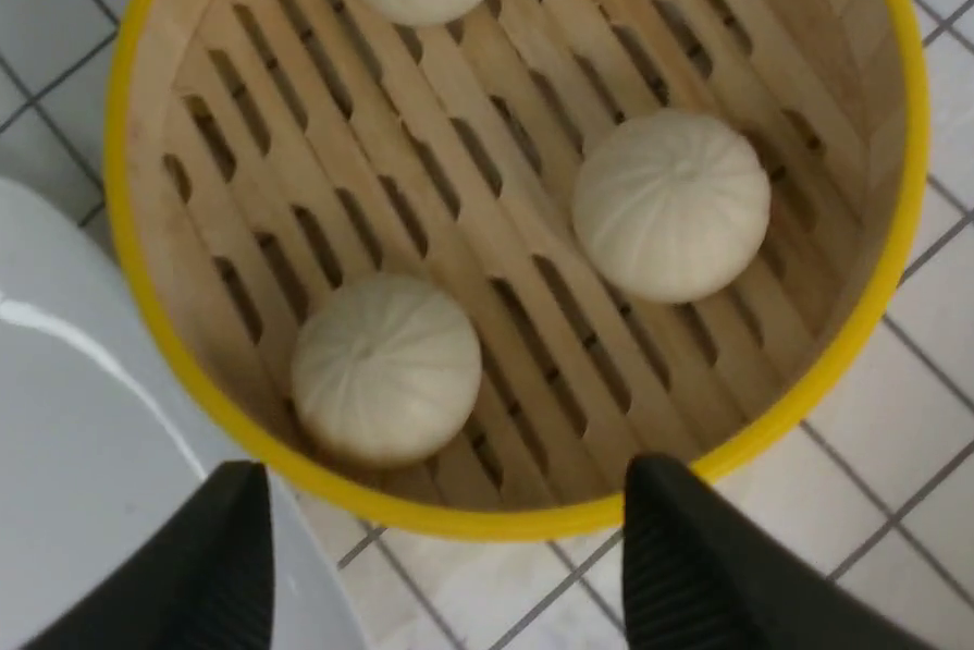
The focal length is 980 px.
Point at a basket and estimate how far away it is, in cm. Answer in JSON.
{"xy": [341, 147], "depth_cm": 31.1}
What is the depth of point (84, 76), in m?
0.36
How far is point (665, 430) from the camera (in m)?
0.27
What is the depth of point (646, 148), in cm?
26.0
